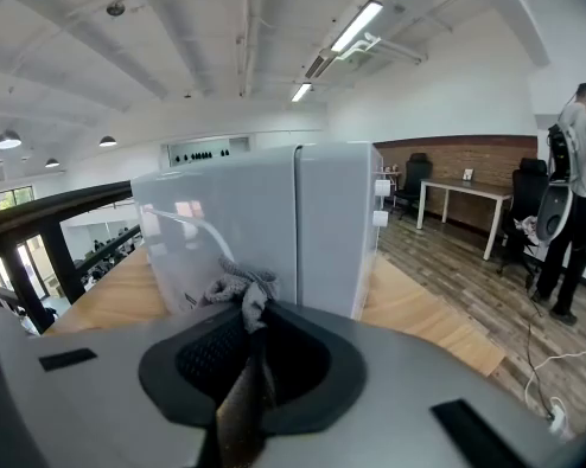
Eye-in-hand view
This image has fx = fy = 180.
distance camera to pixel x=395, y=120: 302 cm
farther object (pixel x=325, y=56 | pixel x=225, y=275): pixel x=325, y=56
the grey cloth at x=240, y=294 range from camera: 10 cm
